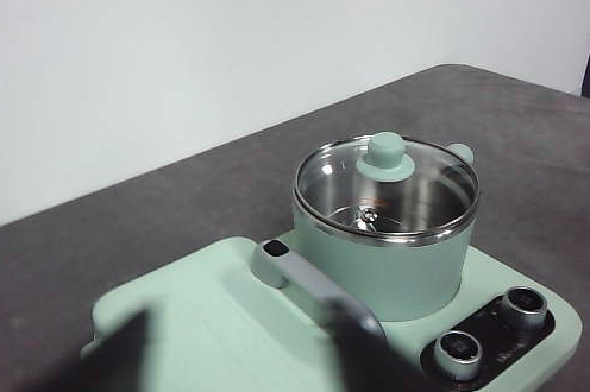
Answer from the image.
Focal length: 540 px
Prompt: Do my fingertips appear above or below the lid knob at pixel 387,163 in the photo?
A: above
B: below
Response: B: below

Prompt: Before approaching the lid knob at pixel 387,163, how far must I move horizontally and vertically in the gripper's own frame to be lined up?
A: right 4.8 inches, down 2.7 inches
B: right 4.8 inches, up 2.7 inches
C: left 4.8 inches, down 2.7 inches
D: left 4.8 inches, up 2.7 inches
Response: A: right 4.8 inches, down 2.7 inches

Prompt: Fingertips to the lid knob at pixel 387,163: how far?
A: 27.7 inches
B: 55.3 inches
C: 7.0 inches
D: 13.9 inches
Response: D: 13.9 inches

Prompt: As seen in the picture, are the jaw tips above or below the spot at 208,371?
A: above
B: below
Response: A: above

